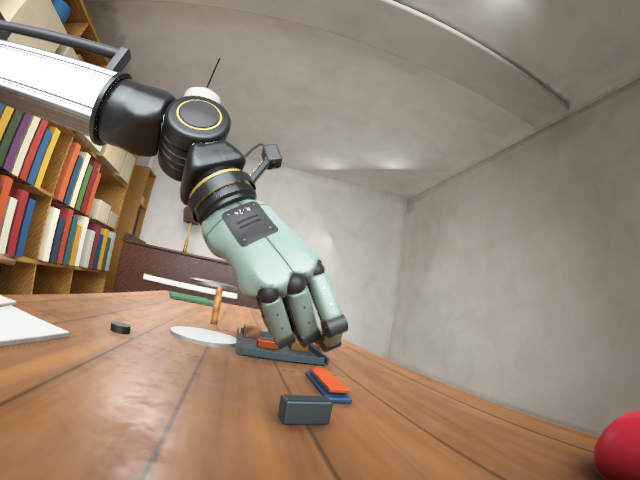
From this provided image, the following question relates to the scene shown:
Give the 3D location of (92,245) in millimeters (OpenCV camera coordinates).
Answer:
(-2456, 59, 2736)

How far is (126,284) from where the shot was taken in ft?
10.33

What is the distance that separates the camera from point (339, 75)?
2736 millimetres

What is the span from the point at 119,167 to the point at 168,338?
3.28 meters

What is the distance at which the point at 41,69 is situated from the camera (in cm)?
20.0

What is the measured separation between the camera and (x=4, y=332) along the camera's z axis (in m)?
0.20

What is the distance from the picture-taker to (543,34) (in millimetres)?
1575

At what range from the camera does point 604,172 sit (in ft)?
6.23

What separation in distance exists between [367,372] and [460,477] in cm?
37.4

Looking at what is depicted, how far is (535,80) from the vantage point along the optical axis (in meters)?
2.08

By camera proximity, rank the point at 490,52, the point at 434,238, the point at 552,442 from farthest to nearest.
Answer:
the point at 434,238 > the point at 490,52 > the point at 552,442

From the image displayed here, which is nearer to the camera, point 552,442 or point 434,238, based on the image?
point 552,442

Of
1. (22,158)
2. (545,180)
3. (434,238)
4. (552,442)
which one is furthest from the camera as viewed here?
(434,238)

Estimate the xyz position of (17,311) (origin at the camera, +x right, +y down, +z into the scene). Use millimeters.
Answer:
(-431, 102, 285)

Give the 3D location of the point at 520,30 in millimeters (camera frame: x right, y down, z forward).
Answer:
(1527, -1595, 1639)

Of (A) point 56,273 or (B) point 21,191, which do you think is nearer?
(B) point 21,191

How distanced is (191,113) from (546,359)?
10.482ft

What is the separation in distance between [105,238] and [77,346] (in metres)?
3.50

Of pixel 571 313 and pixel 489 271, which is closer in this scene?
pixel 571 313

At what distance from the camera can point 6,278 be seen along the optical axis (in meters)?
1.66

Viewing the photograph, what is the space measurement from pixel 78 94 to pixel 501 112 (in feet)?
11.38

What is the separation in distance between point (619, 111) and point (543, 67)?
86.5 centimetres

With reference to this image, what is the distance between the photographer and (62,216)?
2.10 meters
